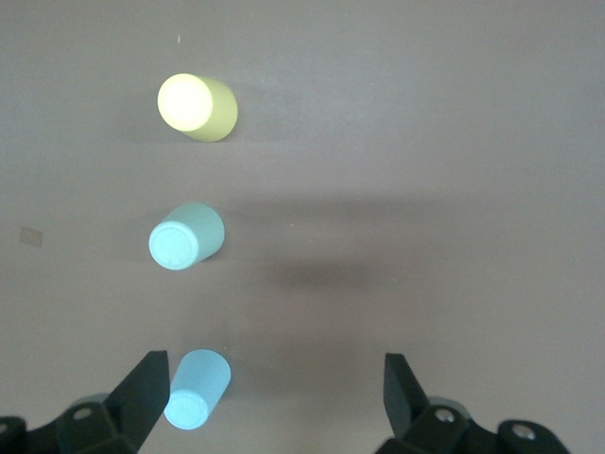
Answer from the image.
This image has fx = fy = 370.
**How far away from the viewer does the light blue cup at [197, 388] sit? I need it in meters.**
Approx. 0.455 m.

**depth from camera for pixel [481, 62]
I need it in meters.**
Approx. 0.430 m.

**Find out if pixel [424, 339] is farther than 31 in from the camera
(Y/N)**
N.

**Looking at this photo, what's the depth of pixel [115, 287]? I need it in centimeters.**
Approx. 50.5 cm.

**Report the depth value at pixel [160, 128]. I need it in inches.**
Approx. 18.0 in.

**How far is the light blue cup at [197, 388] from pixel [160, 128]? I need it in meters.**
Approx. 0.329 m.

